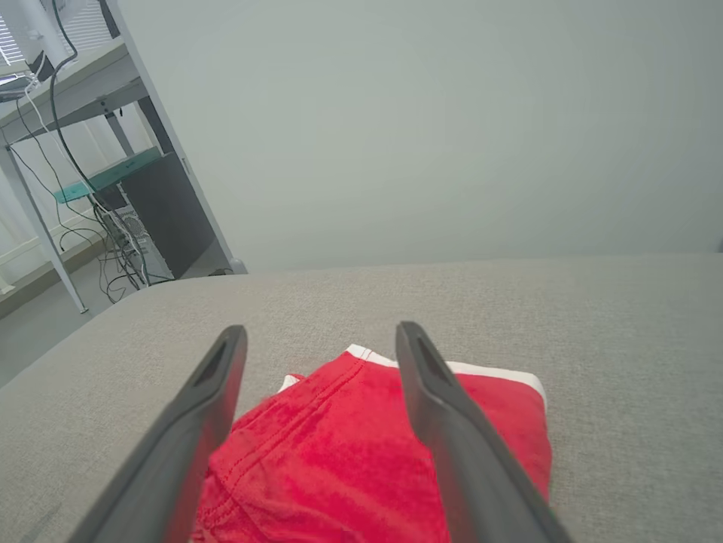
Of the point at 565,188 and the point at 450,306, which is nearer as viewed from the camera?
the point at 450,306

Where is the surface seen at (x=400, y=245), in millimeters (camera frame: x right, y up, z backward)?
(74, 50, -753)

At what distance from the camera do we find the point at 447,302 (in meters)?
0.349

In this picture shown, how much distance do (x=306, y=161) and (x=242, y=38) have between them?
0.219m

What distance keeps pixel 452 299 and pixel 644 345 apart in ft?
0.463

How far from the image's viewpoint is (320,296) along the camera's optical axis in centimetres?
42.1

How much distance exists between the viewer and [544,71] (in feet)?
1.724

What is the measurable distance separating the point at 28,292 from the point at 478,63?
74.52 inches

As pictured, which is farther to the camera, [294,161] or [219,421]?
[294,161]

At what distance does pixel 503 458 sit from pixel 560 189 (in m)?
0.622

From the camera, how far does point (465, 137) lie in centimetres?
61.5

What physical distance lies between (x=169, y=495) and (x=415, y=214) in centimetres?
68.2

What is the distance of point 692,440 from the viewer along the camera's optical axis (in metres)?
0.196

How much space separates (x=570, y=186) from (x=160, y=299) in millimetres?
649

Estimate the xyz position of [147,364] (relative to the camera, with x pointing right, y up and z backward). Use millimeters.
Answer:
(-239, -103, -382)

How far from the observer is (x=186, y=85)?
681 mm

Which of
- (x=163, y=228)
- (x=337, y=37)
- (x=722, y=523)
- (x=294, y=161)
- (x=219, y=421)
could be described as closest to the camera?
(x=219, y=421)

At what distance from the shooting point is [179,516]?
0.057 meters

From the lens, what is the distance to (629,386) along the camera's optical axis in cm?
23.1

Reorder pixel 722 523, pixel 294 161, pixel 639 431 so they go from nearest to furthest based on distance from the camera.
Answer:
pixel 722 523 < pixel 639 431 < pixel 294 161

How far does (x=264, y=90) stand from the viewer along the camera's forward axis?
64.6cm

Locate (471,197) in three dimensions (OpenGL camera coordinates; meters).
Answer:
(0.183, 0.123, -0.661)

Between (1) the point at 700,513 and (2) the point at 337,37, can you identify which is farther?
(2) the point at 337,37
